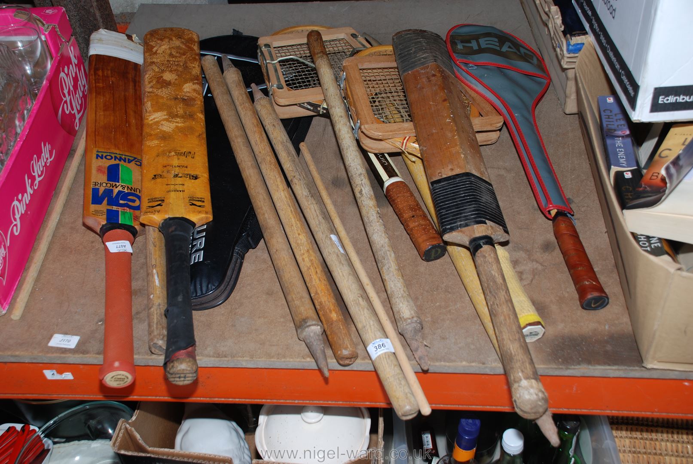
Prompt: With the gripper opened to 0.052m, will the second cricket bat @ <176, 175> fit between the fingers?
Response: no

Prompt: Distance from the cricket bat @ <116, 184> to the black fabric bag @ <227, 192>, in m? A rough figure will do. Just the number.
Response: 0.2

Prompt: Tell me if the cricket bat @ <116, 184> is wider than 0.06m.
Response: yes

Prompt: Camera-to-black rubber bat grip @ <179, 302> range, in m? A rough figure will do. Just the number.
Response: 1.1

